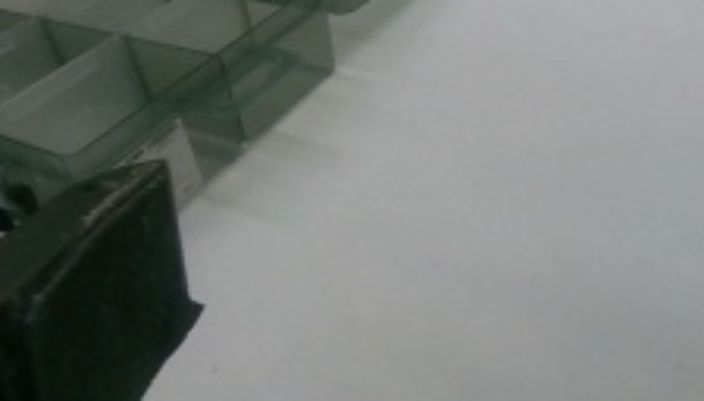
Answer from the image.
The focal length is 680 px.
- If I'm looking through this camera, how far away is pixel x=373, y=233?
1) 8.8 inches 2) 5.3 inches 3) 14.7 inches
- 1) 8.8 inches
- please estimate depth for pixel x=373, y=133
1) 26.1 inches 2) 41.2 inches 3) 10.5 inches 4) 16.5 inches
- 3) 10.5 inches
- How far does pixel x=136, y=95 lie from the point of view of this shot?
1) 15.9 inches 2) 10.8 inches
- 2) 10.8 inches
